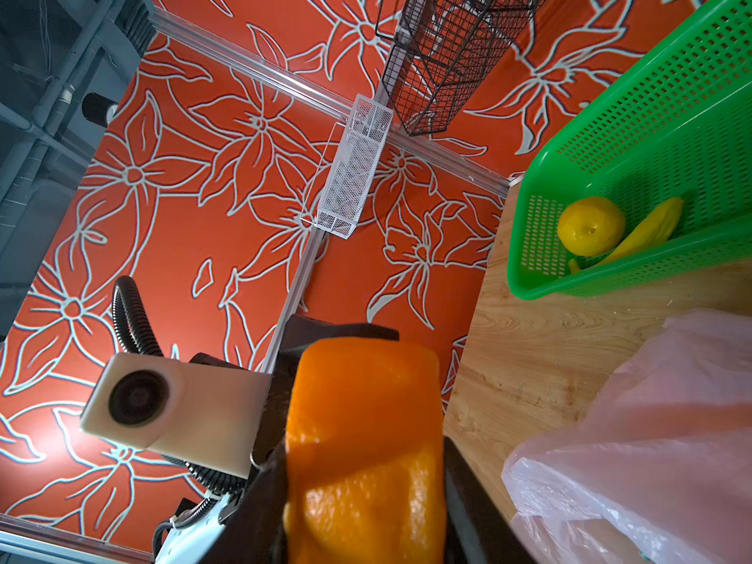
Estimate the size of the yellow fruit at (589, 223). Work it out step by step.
True size ≈ 7.3 cm
Endpoints: (578, 200), (604, 251)
Size in pixels = √((604 - 578)² + (251 - 200)²) = 57 px
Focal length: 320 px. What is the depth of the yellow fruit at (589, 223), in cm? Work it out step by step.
Distance from the camera = focal length × true size / size in pixels = 320 × 7.3 / 57 = 41.0 cm
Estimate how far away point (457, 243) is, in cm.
83.4
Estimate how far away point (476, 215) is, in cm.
85.2
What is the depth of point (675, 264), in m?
0.331
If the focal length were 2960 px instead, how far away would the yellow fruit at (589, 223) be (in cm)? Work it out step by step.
Distance from the camera = focal length × true size / size in pixels = 2960 × 7.3 / 57 = 379.1 cm
